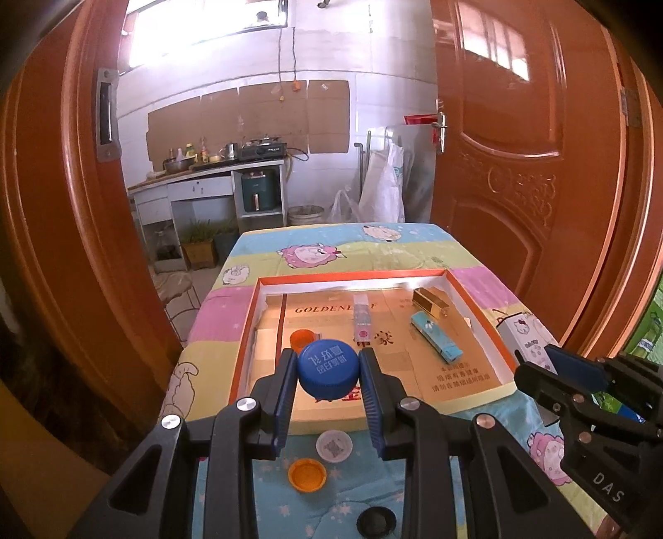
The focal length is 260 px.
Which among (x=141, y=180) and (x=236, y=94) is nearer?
(x=236, y=94)

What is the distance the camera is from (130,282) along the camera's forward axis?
19.7cm

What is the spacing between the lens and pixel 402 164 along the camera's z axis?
1.400 metres

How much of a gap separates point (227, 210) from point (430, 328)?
6.330ft

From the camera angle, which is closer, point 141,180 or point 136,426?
point 136,426

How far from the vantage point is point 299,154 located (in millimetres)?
1865

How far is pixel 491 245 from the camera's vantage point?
28.37 inches

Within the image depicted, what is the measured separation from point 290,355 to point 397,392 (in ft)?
0.166

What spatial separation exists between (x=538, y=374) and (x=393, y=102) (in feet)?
7.616

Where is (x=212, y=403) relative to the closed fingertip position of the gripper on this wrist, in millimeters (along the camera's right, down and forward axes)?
(-119, 82, 93)

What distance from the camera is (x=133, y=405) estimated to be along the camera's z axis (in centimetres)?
18.0

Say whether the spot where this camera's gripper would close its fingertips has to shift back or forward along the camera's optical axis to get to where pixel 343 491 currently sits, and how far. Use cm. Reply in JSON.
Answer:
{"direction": "forward", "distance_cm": 2.8}

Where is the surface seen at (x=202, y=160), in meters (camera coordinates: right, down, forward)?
(-1.041, -1.063, 1.715)

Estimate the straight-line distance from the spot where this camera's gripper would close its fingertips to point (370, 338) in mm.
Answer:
170

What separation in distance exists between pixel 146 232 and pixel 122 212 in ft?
6.294

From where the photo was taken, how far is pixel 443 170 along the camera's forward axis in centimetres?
93.4

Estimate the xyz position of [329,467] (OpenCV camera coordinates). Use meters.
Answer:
(0.000, 0.150, 0.177)

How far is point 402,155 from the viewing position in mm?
1333

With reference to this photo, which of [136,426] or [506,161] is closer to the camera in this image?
[136,426]

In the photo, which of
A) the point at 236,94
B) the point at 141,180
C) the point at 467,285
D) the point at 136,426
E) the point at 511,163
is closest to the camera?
the point at 136,426

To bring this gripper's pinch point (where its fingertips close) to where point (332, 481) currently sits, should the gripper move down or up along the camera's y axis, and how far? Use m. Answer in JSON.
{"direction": "down", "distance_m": 0.123}

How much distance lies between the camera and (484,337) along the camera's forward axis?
279 millimetres

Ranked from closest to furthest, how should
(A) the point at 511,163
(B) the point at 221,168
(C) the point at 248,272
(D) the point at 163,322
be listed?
(D) the point at 163,322, (C) the point at 248,272, (A) the point at 511,163, (B) the point at 221,168

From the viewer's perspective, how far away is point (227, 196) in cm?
178.7

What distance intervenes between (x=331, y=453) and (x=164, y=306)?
1206 mm

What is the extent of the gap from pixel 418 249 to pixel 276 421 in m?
0.512

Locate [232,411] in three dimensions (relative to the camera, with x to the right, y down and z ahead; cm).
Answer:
(-3.2, 4.0, 7.3)
